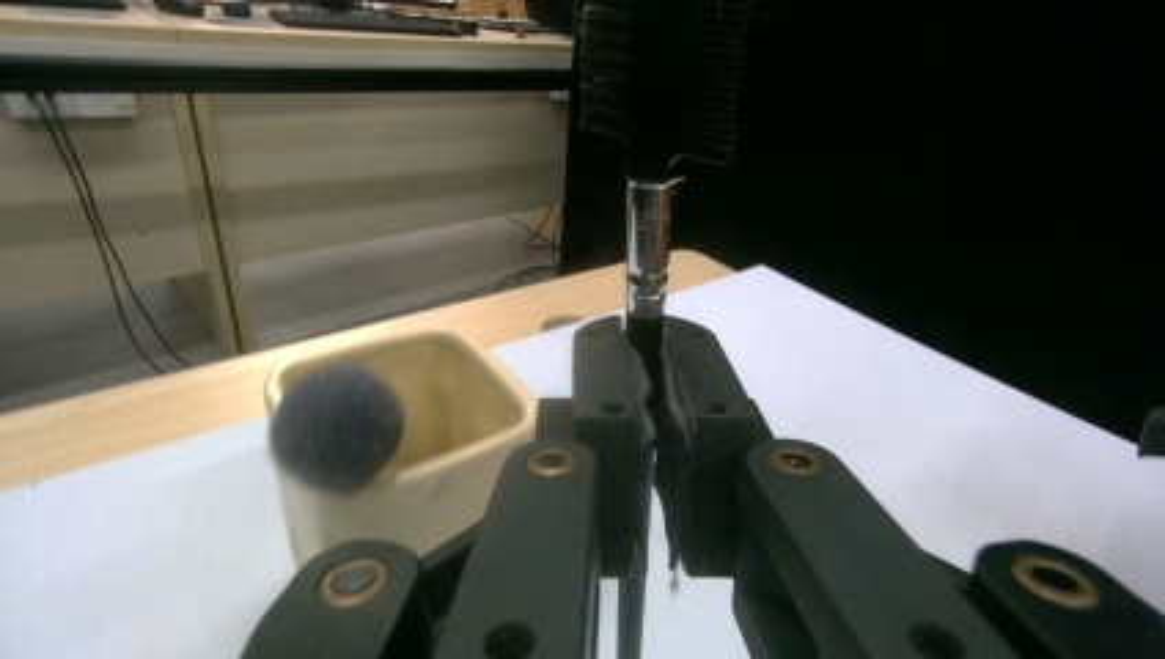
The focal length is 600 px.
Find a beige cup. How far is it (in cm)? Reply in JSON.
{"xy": [468, 405], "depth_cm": 26.2}
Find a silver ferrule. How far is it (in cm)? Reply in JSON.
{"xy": [649, 196], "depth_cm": 8.4}
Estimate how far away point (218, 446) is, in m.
0.325
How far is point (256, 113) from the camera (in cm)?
123.7
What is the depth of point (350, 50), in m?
1.269
